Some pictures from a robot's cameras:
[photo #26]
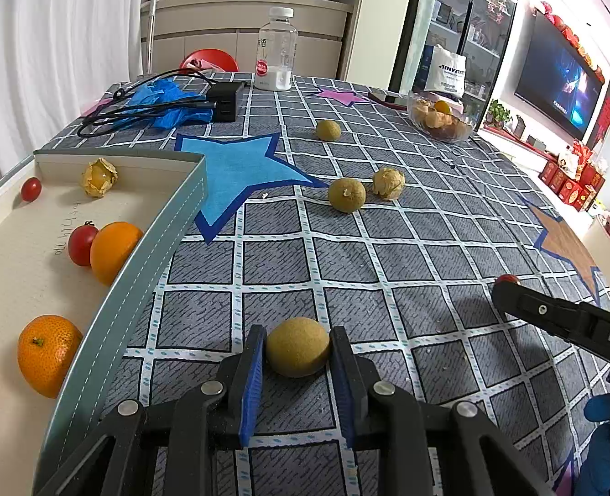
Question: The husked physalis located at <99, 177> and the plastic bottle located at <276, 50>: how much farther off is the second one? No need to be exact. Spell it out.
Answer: twenty-two centimetres

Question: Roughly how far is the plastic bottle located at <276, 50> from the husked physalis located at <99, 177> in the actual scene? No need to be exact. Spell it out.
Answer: thirty-seven centimetres

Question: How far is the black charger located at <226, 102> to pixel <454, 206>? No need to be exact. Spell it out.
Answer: twenty-seven centimetres

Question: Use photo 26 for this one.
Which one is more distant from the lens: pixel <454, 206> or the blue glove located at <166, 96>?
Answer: the blue glove located at <166, 96>

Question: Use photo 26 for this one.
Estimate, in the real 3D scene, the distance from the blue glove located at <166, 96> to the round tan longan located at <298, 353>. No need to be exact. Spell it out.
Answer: thirty-five centimetres

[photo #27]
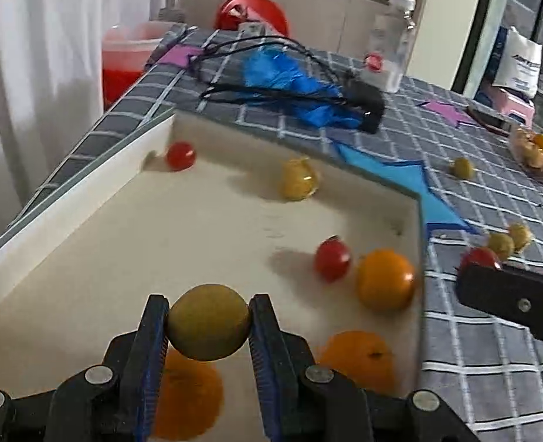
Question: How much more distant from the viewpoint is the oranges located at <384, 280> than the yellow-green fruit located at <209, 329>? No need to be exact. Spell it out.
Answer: nine centimetres

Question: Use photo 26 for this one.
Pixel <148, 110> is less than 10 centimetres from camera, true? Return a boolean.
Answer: false

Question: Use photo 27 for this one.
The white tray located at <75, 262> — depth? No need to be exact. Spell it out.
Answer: eighteen centimetres

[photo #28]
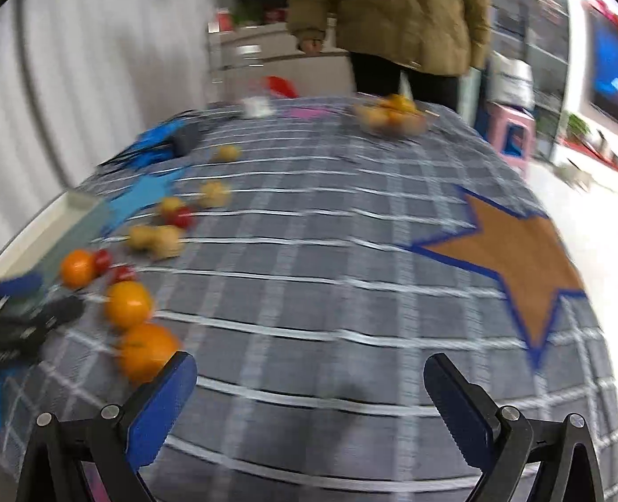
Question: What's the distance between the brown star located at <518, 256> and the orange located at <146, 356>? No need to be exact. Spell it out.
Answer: twenty-six centimetres

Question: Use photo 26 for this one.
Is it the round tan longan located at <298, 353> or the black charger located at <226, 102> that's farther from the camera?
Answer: the black charger

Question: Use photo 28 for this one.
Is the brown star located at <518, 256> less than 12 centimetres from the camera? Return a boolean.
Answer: false

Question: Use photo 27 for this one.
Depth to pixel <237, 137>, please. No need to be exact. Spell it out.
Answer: twenty-seven centimetres

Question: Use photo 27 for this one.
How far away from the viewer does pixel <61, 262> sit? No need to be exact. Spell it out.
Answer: eighteen centimetres

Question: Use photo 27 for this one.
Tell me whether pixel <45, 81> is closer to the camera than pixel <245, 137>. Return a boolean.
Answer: false

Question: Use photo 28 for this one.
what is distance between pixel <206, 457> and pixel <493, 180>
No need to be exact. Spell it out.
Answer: thirty-five centimetres

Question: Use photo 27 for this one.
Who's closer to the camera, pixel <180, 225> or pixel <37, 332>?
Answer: pixel <37, 332>

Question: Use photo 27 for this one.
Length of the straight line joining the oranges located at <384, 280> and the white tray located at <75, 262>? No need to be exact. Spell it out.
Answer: seventeen centimetres

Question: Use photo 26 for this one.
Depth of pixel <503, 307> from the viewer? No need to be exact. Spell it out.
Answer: fourteen centimetres

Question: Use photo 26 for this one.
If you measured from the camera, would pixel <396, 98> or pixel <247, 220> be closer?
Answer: pixel <247, 220>

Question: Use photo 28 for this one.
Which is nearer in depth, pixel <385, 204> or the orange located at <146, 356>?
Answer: the orange located at <146, 356>

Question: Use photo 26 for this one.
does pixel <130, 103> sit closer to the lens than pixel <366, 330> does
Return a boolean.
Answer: false

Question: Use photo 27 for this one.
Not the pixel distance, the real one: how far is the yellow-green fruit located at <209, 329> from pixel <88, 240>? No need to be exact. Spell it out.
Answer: thirteen centimetres

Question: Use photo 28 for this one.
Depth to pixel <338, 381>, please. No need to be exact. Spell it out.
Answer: thirteen centimetres

